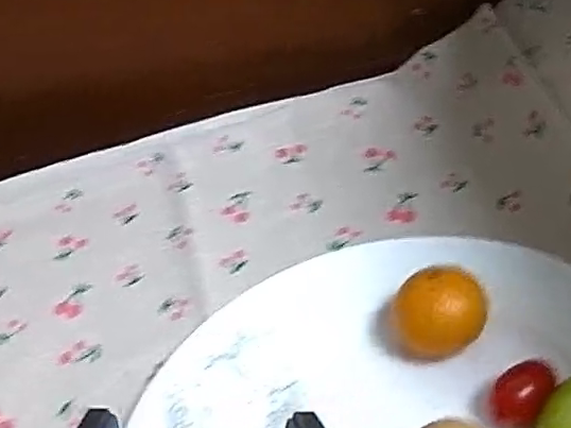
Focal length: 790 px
(1) I'm about to grab the small orange fruit @ 439,308. How wide is it? Tell me briefly.
Solution: roughly 3.5 cm
(2) Distance, the small orange fruit @ 439,308 to the white plate @ 298,342? Tell me briefly.
Solution: My estimate is 5.9 cm.
(3) Depth estimate for the small orange fruit @ 439,308, please. Tell me briefly.
Solution: Maybe 26.7 cm.
